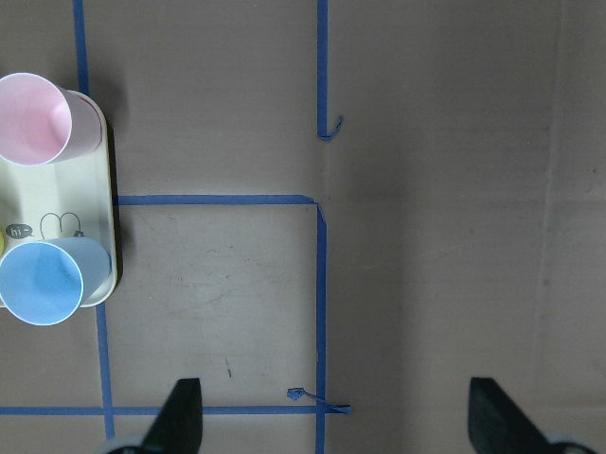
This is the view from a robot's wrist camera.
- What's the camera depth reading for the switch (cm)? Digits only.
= not visible
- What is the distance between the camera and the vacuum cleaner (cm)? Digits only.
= vacuum cleaner not found
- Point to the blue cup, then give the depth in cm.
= (43,282), 43.6 cm
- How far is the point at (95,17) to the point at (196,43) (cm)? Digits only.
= 10.2
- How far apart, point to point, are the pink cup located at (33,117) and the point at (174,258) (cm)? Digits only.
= 19.2
